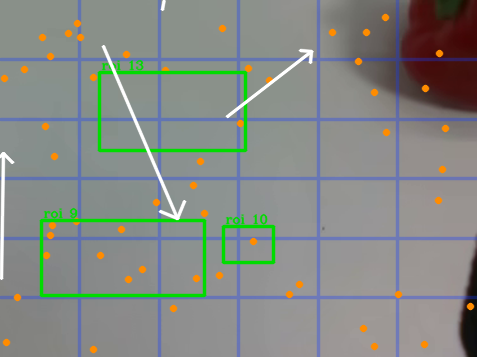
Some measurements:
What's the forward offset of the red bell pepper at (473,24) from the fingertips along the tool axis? 24.4 centimeters.
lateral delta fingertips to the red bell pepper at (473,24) Right: 16.2 centimeters.
